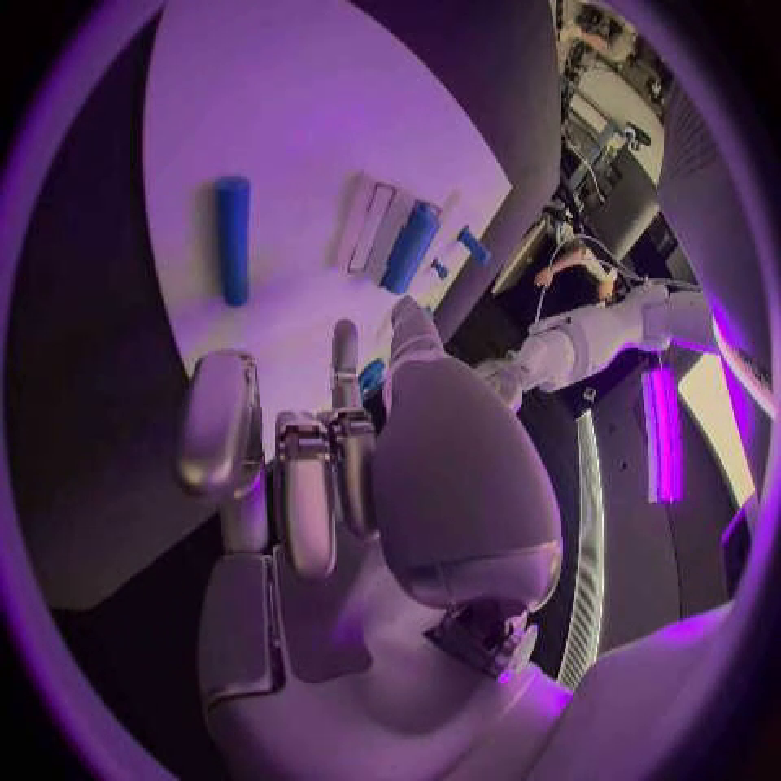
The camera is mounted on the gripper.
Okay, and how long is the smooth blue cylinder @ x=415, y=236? 61 mm
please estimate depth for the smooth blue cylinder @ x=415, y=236 141 mm
